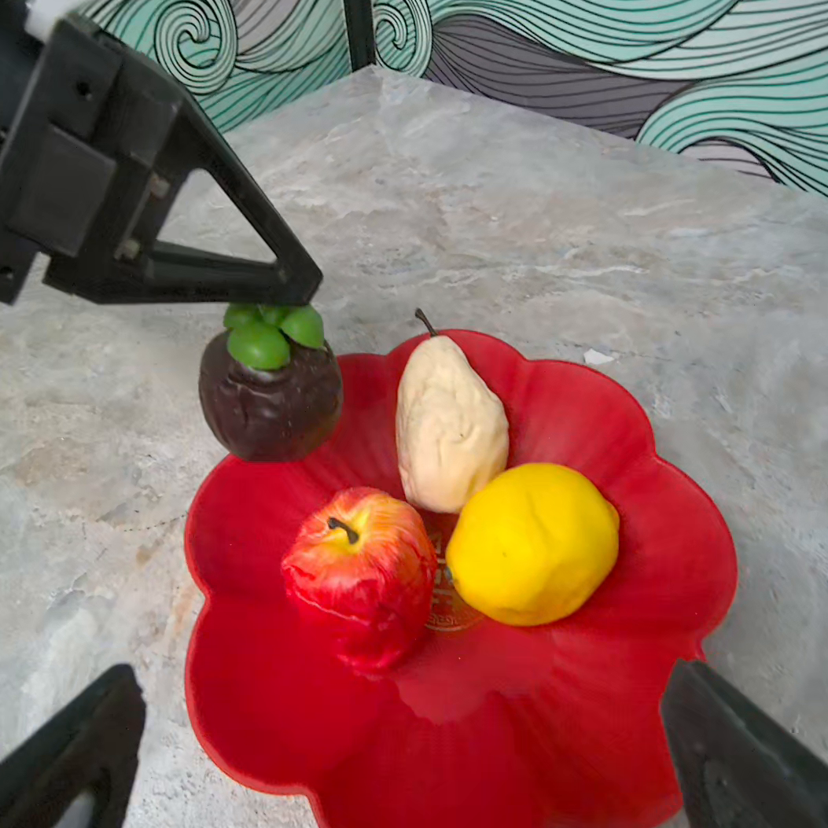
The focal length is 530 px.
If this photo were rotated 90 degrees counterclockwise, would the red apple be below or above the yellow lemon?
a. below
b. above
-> a. below
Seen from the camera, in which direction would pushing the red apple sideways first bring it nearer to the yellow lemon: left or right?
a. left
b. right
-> b. right
